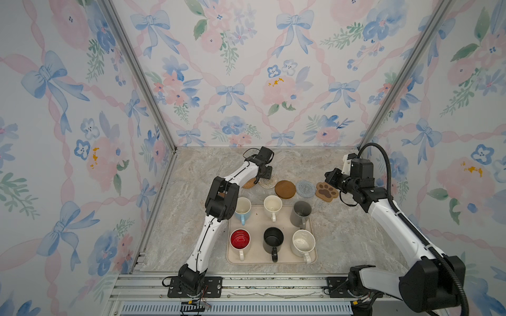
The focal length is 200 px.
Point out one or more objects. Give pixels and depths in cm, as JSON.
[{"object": "red inside mug", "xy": [240, 238], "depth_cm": 84.9}, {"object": "white speckled mug", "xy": [303, 242], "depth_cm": 85.2}, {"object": "beige tray", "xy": [256, 255], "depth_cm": 83.3}, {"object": "cream white mug", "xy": [272, 203], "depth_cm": 92.8}, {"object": "black mug", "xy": [272, 240], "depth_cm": 86.0}, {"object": "brown wooden round coaster", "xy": [285, 189], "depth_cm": 104.2}]
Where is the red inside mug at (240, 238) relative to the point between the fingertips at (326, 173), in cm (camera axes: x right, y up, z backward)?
-36.7, -28.0, -0.9
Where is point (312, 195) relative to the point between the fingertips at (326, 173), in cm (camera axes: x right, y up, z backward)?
-0.9, -11.5, -17.7
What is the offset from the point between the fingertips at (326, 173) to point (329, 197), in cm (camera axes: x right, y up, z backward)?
7.6, -12.7, -16.3
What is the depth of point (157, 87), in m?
0.957
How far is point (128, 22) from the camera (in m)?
0.752
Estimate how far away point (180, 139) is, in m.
1.223
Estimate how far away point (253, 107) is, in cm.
105.2
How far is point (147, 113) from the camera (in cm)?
99.3
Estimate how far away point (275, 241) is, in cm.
86.1
